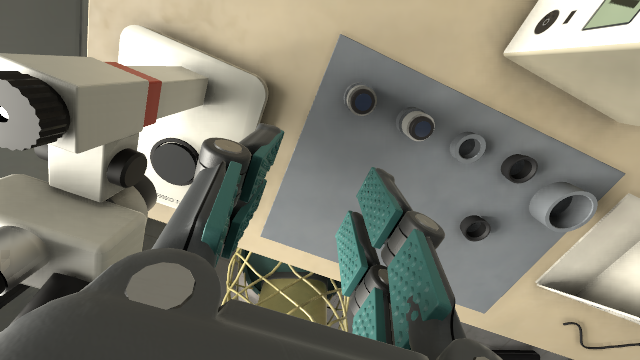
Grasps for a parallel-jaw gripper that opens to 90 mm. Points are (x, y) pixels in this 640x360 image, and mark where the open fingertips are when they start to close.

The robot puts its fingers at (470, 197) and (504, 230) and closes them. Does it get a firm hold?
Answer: No

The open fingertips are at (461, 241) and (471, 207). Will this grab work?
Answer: Yes

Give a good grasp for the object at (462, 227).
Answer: [[455, 237], [489, 213]]

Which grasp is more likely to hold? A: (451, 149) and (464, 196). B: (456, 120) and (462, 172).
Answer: B

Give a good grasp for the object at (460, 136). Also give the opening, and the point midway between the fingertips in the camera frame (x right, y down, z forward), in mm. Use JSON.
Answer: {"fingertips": [[450, 165], [480, 125]], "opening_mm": 61, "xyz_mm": [194, -46, 337]}

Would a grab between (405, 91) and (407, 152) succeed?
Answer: Yes

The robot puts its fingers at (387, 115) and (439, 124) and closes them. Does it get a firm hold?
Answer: Yes

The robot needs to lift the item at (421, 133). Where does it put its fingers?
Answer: [[398, 141], [424, 102]]

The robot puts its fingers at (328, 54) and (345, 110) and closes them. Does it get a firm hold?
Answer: No

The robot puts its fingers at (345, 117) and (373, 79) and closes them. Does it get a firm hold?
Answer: Yes

